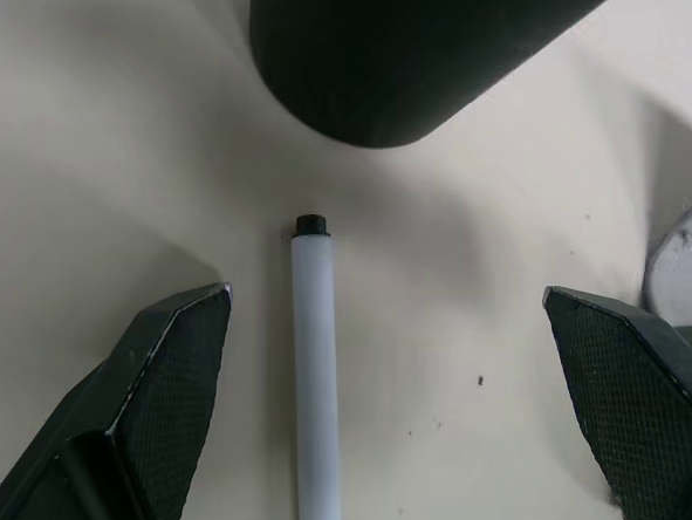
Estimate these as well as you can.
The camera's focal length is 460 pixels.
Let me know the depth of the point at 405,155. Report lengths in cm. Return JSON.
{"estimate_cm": 13.0}
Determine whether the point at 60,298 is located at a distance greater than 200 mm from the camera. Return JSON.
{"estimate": false}
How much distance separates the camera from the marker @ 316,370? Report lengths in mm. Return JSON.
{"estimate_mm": 105}
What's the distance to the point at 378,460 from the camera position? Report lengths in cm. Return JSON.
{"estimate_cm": 10.8}
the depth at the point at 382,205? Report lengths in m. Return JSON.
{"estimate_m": 0.123}
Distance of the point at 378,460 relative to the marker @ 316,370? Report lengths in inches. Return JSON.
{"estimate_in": 1.1}
